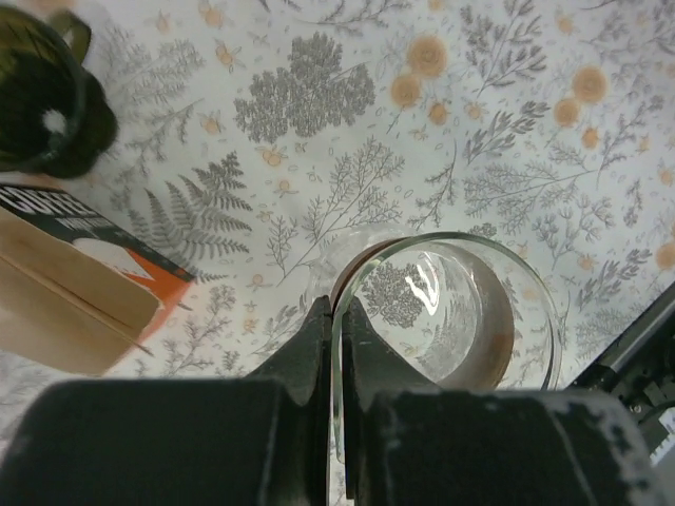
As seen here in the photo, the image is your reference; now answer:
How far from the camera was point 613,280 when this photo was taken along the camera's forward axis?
449mm

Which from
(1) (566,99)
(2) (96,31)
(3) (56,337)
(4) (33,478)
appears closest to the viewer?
(4) (33,478)

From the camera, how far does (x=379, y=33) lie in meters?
0.386

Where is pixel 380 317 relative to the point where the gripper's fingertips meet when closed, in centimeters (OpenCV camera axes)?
(3.7, 4.1, 24.8)

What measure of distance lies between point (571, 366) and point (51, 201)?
0.503 m

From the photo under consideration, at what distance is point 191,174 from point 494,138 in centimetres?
29.3

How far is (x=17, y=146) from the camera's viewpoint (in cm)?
31.1

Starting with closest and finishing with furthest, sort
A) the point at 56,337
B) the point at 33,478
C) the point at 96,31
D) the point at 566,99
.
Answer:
the point at 33,478, the point at 56,337, the point at 96,31, the point at 566,99

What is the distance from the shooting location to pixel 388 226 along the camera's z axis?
396 mm

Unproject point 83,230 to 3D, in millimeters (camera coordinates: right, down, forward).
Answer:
(-178, -16, 280)

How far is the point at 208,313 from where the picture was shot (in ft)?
1.208

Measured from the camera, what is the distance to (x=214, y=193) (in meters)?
0.364

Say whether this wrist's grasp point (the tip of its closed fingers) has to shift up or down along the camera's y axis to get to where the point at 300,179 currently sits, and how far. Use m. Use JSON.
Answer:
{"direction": "up", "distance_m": 0.088}

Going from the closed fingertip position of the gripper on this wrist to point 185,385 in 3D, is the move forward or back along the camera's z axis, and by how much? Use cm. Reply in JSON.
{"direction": "back", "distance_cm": 11.5}

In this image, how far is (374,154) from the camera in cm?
39.1

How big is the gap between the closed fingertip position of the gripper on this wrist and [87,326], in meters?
0.152

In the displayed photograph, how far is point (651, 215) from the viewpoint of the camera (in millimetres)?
455

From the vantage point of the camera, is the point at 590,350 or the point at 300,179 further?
the point at 590,350

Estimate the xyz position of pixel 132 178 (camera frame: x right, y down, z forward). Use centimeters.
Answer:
(-18.1, -6.5, 35.1)

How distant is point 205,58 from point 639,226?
0.479 m

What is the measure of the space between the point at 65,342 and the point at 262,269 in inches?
6.83

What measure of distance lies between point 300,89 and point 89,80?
0.173 m

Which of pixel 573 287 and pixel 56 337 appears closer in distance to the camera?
pixel 56 337

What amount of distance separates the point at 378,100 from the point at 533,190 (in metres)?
0.185

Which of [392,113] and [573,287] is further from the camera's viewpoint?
[573,287]

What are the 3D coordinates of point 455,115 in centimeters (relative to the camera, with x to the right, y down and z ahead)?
(10.9, -13.6, 40.4)

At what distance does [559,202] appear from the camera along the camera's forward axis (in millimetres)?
432
